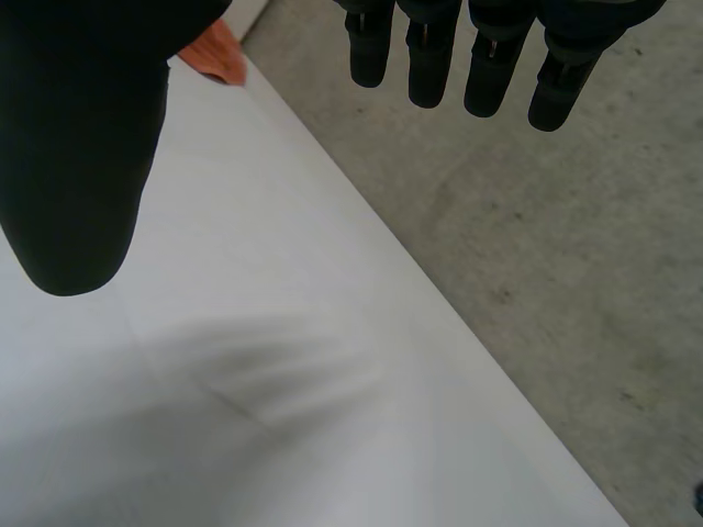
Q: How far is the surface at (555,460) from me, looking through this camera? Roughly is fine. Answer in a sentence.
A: The camera is 522 mm from the surface at (555,460).
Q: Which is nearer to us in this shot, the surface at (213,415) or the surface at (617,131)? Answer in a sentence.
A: That's the surface at (213,415).
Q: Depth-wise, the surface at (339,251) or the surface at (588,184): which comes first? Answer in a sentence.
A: The surface at (339,251) is in front.
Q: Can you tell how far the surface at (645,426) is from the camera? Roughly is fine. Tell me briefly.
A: Looks like 551 mm.
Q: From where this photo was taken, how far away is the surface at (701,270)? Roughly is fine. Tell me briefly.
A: Depth: 531 mm.
